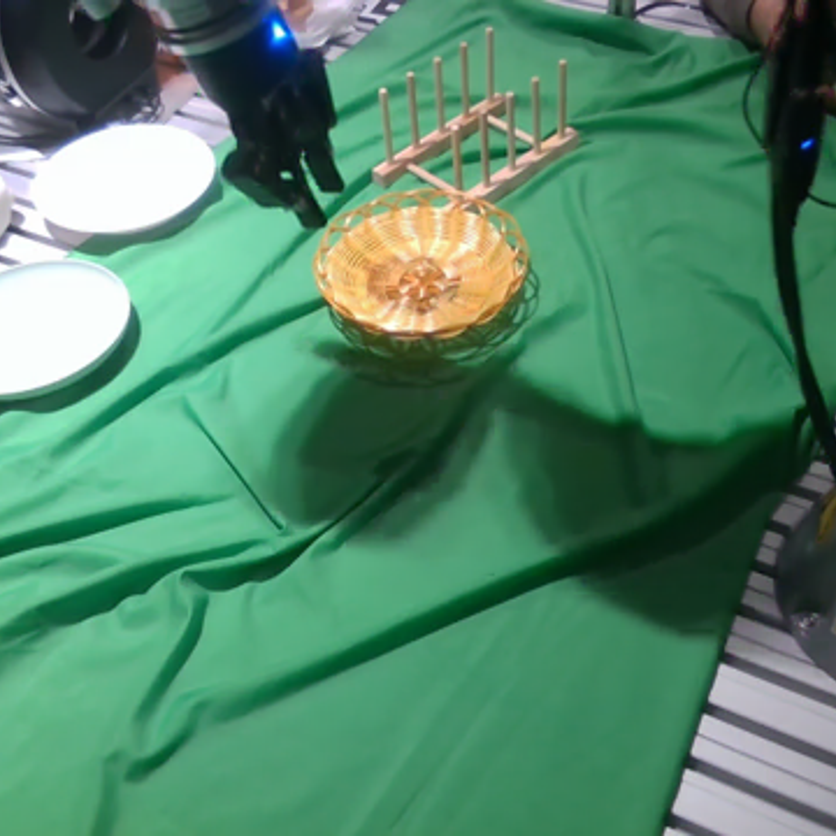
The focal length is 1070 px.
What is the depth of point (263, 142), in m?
0.76
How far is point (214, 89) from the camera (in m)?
0.73
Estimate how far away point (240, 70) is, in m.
0.71
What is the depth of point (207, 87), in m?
0.73
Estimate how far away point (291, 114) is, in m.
0.78
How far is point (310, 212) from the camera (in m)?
0.82
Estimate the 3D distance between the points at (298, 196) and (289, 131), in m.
0.05
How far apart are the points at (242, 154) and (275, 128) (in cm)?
3.7
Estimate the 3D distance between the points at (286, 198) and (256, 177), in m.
0.04
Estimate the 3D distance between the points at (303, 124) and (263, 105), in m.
0.06
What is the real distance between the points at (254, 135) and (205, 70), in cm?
5.4
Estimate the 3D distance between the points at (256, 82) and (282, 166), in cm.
7.5
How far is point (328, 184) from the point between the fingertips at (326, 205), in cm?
2.1
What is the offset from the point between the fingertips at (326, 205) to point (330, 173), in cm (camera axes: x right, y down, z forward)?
0.4, -2.5, -0.3
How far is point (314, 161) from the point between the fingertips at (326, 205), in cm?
3.5
